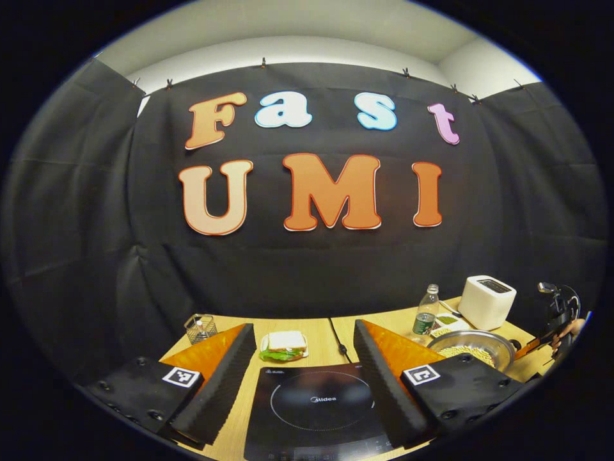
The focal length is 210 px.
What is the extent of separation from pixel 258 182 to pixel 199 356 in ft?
2.165

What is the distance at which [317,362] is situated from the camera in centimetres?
44.7

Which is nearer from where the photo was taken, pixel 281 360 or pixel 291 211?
pixel 281 360

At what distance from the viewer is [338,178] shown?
0.683m

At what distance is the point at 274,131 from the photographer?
0.660 meters

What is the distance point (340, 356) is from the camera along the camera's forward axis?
0.470 m

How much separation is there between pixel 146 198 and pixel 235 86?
2.184 feet

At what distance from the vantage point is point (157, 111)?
0.609m

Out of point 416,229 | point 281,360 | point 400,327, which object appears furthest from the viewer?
point 416,229

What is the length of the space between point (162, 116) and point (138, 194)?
44.1 cm

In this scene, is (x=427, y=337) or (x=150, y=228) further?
(x=150, y=228)

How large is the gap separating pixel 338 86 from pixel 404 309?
3.564 ft

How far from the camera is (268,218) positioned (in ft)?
2.271

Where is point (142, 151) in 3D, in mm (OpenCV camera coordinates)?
(-711, -398, 615)

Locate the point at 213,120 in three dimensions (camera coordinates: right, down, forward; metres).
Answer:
(-0.370, -0.506, 0.654)

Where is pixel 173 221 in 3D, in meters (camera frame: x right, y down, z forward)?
(-0.520, -0.039, 0.675)

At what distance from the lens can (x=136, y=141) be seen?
1.955 feet

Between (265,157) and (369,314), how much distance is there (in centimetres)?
76.7

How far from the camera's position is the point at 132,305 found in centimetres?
51.5

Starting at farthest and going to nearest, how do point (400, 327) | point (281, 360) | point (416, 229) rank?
point (416, 229)
point (400, 327)
point (281, 360)

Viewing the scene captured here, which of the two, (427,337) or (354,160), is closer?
(427,337)

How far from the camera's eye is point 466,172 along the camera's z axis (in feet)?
2.319

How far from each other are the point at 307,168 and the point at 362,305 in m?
0.627
